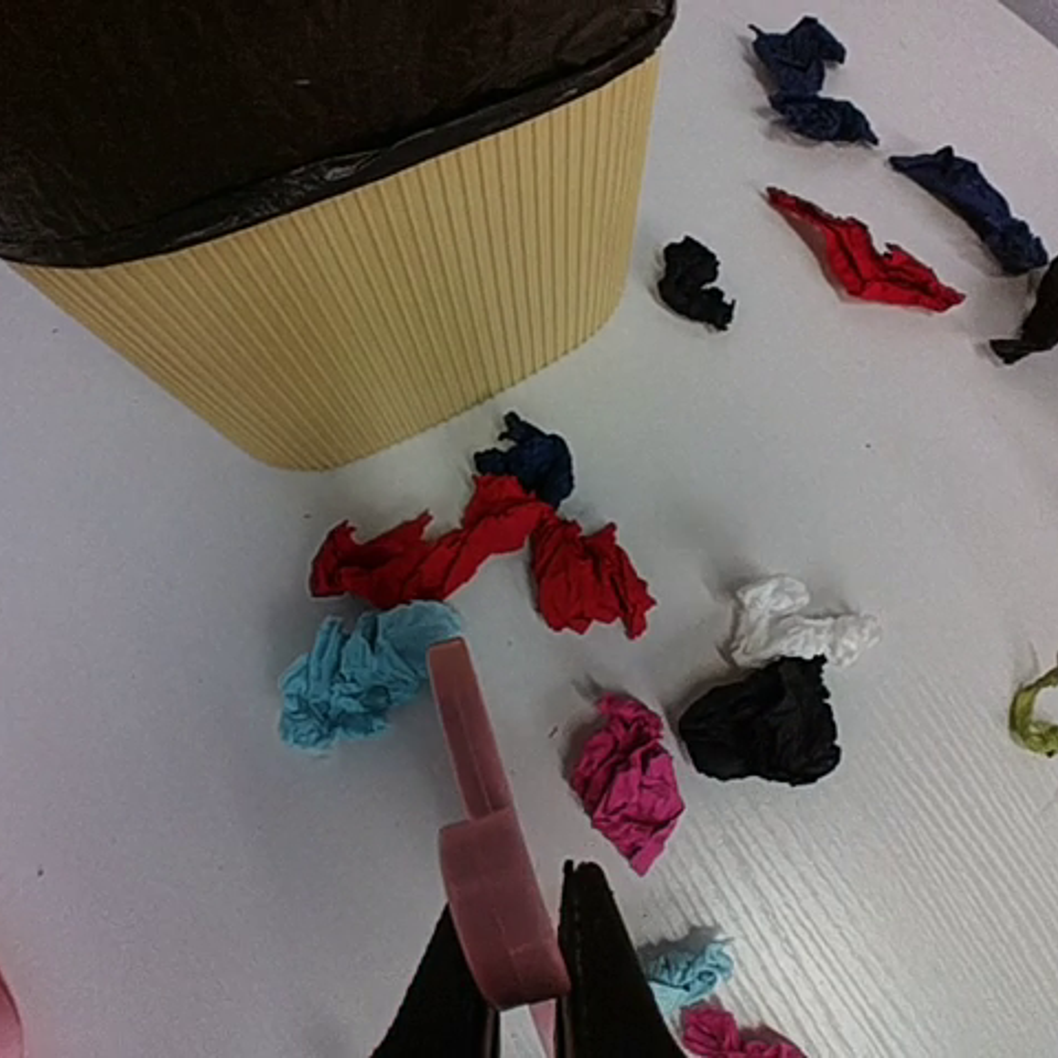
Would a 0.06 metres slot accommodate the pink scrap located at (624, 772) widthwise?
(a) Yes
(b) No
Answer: a
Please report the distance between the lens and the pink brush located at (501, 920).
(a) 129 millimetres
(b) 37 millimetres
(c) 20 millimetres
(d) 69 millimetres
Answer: d
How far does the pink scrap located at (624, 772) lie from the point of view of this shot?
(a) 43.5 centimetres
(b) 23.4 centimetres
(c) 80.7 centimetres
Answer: b
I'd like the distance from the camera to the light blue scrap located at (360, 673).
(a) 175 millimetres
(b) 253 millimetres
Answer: b
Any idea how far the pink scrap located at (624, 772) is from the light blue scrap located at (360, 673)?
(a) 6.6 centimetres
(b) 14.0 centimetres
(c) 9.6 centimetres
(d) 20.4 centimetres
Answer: c
